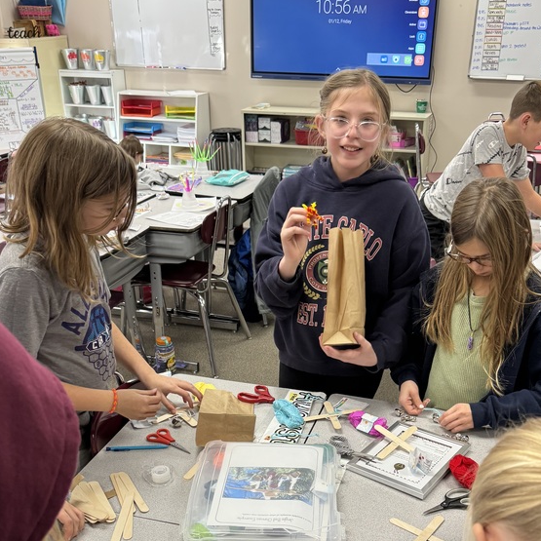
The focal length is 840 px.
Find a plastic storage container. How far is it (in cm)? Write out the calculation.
Location: (265, 499)
Edge pixels: (189, 503), (334, 495)
Apparent span = sqrt((334 - 189)^2 + (503 - 495)^2) = 145 px
True span ≈ 28.9 cm
Distance from the camera = focal length * true span / apparent span = 840 * 28.9 / 145 = 167.4 cm
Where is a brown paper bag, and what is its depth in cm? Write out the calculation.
Location: (345, 289)
Edge pixels: (343, 347), (347, 228)
Apparent span = sqrt((347 - 343)^2 + (347 - 228)^2) = 119 px
True span ≈ 28.5 cm
Distance from the camera = focal length * true span / apparent span = 840 * 28.5 / 119 = 201.2 cm
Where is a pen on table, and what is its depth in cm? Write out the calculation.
Location: (133, 448)
Edge pixels: (106, 448), (169, 446)
Apparent span = sqrt((169 - 106)^2 + (448 - 446)^2) = 63 px
True span ≈ 14.2 cm
Distance from the camera = focal length * true span / apparent span = 840 * 14.2 / 63 = 189.3 cm
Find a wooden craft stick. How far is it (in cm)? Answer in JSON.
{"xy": [431, 539], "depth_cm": 162.0}
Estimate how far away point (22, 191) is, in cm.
174.5
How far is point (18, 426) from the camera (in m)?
0.85
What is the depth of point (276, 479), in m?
1.70
